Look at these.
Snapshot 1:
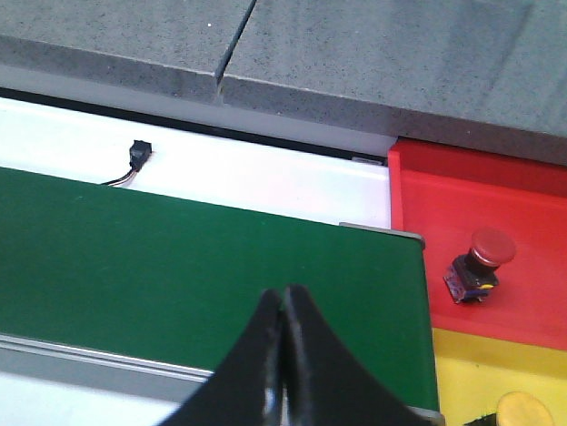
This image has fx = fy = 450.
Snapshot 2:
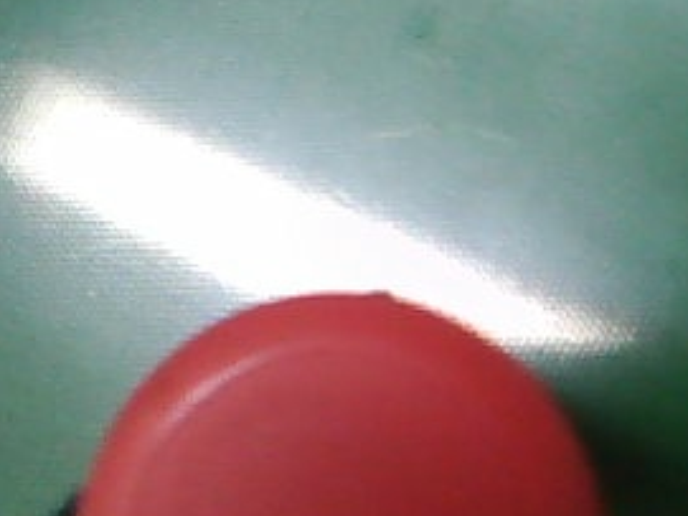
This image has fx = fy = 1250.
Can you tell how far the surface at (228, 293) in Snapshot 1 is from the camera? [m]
Roughly 0.345 m
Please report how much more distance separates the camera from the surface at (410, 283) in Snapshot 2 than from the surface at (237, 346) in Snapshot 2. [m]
Roughly 0.077 m
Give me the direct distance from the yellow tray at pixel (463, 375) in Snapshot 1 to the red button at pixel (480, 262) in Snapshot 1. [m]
Roughly 0.098 m
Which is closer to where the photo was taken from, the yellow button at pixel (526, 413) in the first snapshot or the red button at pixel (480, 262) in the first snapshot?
The yellow button
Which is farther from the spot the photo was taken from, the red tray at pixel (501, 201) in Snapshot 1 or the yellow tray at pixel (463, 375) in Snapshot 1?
The red tray
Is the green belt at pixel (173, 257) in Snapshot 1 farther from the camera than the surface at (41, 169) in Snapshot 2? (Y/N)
Y
